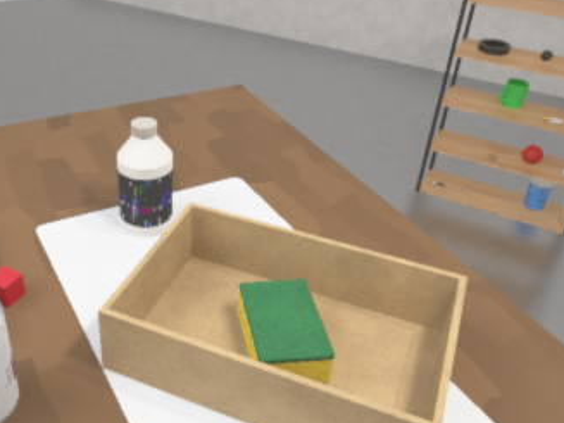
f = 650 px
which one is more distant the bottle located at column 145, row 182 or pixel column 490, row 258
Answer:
pixel column 490, row 258
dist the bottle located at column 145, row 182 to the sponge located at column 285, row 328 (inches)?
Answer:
9.8 in
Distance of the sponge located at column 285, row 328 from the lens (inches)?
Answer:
24.8 in
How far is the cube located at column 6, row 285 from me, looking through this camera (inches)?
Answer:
25.8 in
